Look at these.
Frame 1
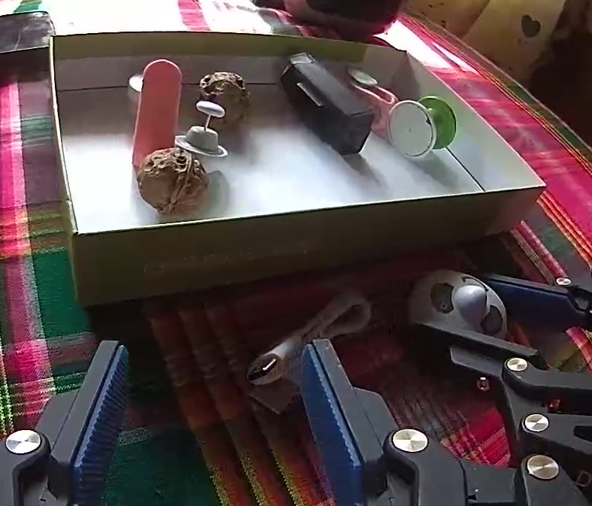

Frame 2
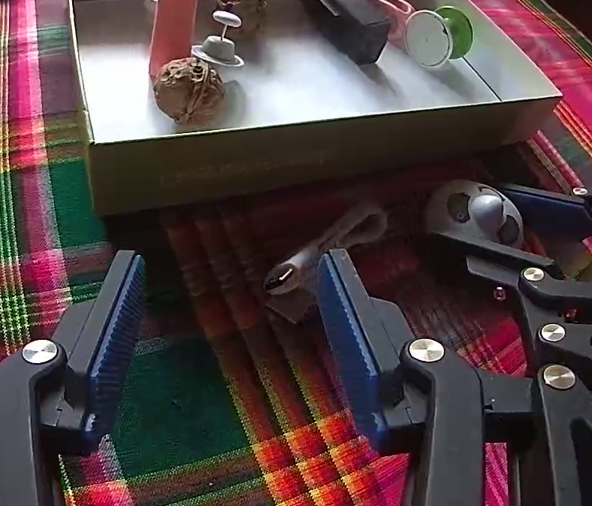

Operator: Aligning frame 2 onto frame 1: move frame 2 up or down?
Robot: down
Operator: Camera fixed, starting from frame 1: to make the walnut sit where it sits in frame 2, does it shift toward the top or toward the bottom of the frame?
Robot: toward the top
